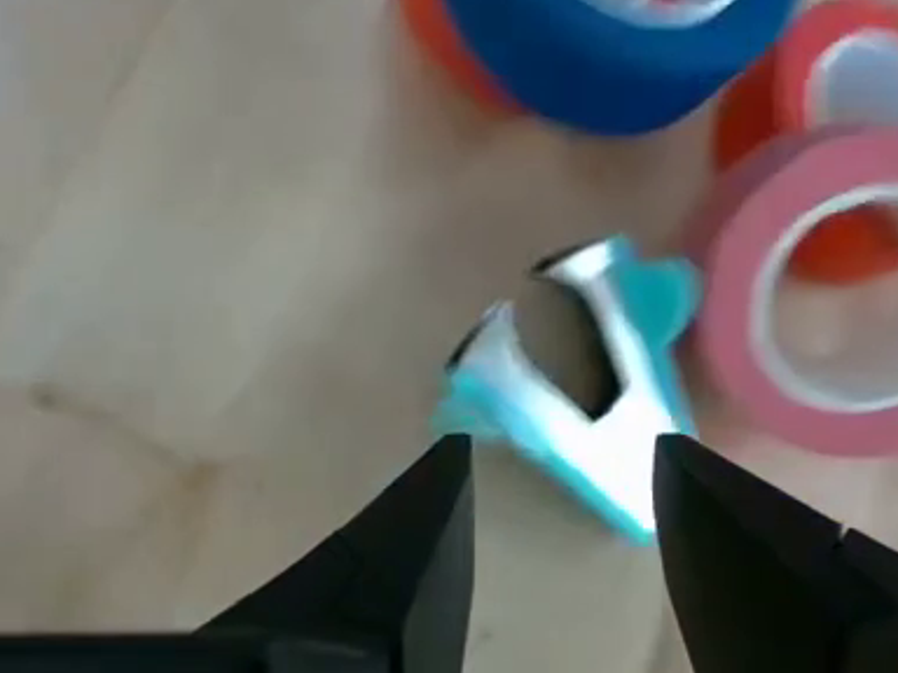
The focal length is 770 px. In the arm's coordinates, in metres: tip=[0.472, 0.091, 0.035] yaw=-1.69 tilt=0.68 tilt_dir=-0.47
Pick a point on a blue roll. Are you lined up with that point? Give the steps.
Blue roll: at (606, 12)
Going straight down, the gripper lands at: (508, 499)
Offset right in the picture ≈ 0.002 m
Offset up in the picture ≈ 0.072 m
Picture right, in the arm's axes = (cos(yaw), sin(yaw)) = (cos(-1.69), sin(-1.69)) = (-0.119, -0.993)
Picture up, in the arm's axes = (-sin(yaw), cos(yaw)) = (0.993, -0.119)
Move = offset right · picture right + offset up · picture up = 0.002 · (-0.119, -0.993) + 0.072 · (0.993, -0.119) = (0.071, -0.011) m
Goal = tip + move = (0.472, 0.091) + (0.071, -0.011) = (0.543, 0.080) m
Length of the move = √(0.071² + (-0.011)²) = 0.072 m
Lined up (within 0.02 m)? 0.072 ≥ 0.02, so no
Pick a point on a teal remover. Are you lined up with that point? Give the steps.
Teal remover: at (625, 433)
Going straight down, the gripper lands at: (508, 499)
Offset right in the picture ≈ 0.017 m
Offset up in the picture ≈ 0.010 m
Picture right, in the arm's axes = (cos(yaw), sin(yaw)) = (cos(-1.69), sin(-1.69)) = (-0.119, -0.993)
Picture up, in the arm's axes = (-sin(yaw), cos(yaw)) = (0.993, -0.119)
Move = offset right · picture right + offset up · picture up = 0.017 · (-0.119, -0.993) + 0.010 · (0.993, -0.119) = (0.008, -0.018) m
Goal = tip + move = (0.472, 0.091) + (0.008, -0.018) = (0.480, 0.073) m
Length of the move = √(0.008² + (-0.018)²) = 0.01970 m
Lined up (within 0.02 m)? 0.01970 < 0.02, so yes
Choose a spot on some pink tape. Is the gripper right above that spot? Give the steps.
Pink tape: at (861, 281)
Going straight down, the gripper lands at: (508, 499)
Offset right in the picture ≈ 0.086 m
Offset up in the picture ≈ 0.053 m
Picture right, in the arm's axes = (cos(yaw), sin(yaw)) = (cos(-1.69), sin(-1.69)) = (-0.119, -0.993)
Picture up, in the arm's axes = (-sin(yaw), cos(yaw)) = (0.993, -0.119)
Move = offset right · picture right + offset up · picture up = 0.086 · (-0.119, -0.993) + 0.053 · (0.993, -0.119) = (0.042, -0.092) m
Goal = tip + move = (0.472, 0.091) + (0.042, -0.092) = (0.514, -0.001) m
Length of the move = √(0.042² + (-0.092)²) = 0.101 m
Lined up (within 0.02 m)? 0.101 ≥ 0.02, so no
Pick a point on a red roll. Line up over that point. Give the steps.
Red roll: at (864, 80)
Going straight down, the gripper lands at: (508, 499)
Offset right in the picture ≈ 0.075 m
Offset up in the picture ≈ 0.091 m
Picture right, in the arm's axes = (cos(yaw), sin(yaw)) = (cos(-1.69), sin(-1.69)) = (-0.119, -0.993)
Picture up, in the arm's axes = (-sin(yaw), cos(yaw)) = (0.993, -0.119)
Move = offset right · picture right + offset up · picture up = 0.075 · (-0.119, -0.993) + 0.091 · (0.993, -0.119) = (0.081, -0.085) m
Goal = tip + move = (0.472, 0.091) + (0.081, -0.085) = (0.553, 0.006) m
Length of the move = √(0.081² + (-0.085)²) = 0.117 m
Lined up before the move (within 0.02 m)? 0.117 ≥ 0.02, so no
